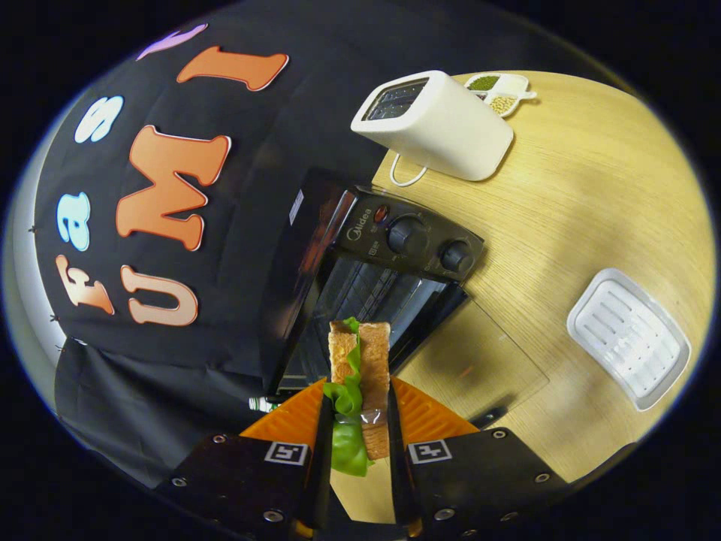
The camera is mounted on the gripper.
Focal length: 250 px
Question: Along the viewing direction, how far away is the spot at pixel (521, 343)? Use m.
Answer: Roughly 0.209 m.

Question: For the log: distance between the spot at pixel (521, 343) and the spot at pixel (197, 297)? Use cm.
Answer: Around 84.6 cm.

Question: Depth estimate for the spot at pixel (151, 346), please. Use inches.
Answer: Maybe 27.7 in.

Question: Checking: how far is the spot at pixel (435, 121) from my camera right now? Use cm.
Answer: 20.1 cm.

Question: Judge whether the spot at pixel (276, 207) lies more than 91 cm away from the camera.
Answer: no

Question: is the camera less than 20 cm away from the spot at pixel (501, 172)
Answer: no

